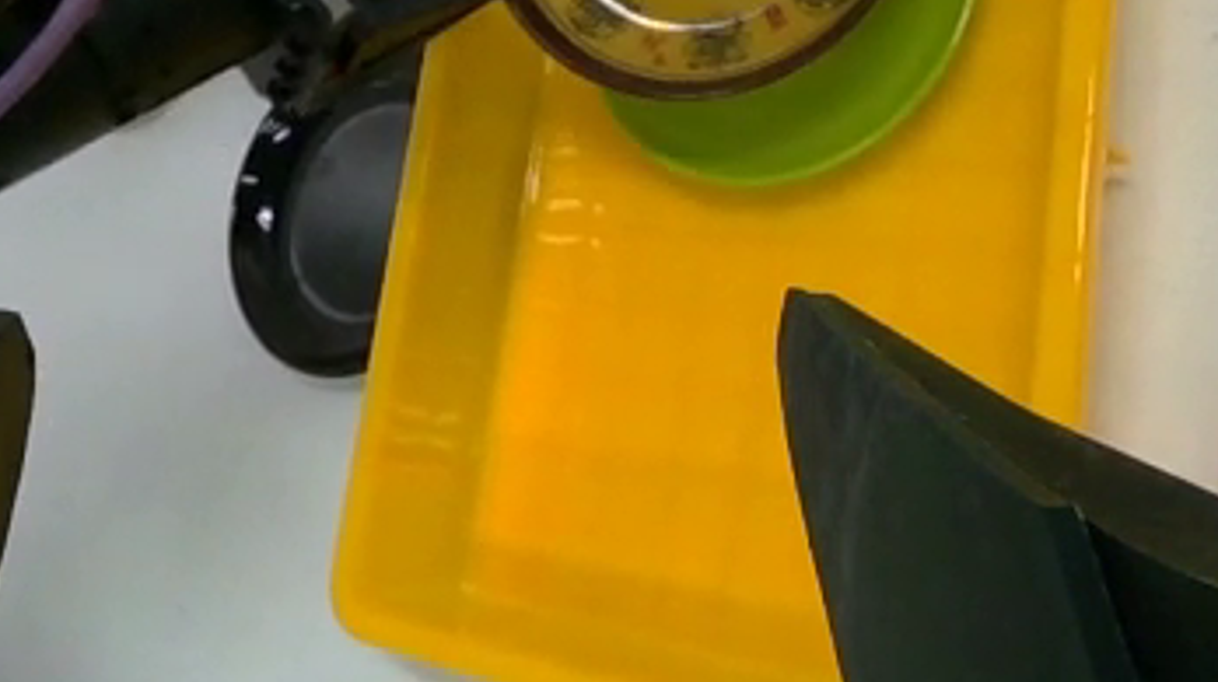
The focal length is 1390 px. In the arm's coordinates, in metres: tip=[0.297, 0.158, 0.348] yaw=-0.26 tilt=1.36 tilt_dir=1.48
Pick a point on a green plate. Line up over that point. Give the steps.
Green plate: pixel (775, 134)
Spot straight below the gripper: (1161, 592)
Offset right in the picture ≈ -0.086 m
Offset up in the picture ≈ 0.157 m
Picture right, in the arm's axes = (cos(yaw), sin(yaw)) = (cos(-0.26), sin(-0.26)) = (0.966, -0.257)
Picture up, in the arm's axes = (-sin(yaw), cos(yaw)) = (0.257, 0.966)
Move = offset right × picture right + offset up × picture up = -0.086 × (0.966, -0.257) + 0.157 × (0.257, 0.966) = (-0.043, 0.174) m
Target = tip + move = (0.297, 0.158) + (-0.043, 0.174) = (0.254, 0.332) m
Distance to move = √((-0.043)² + 0.174²) = 0.179 m
Lined up before moving (within 0.02 m)? 0.179 ≥ 0.02, so no
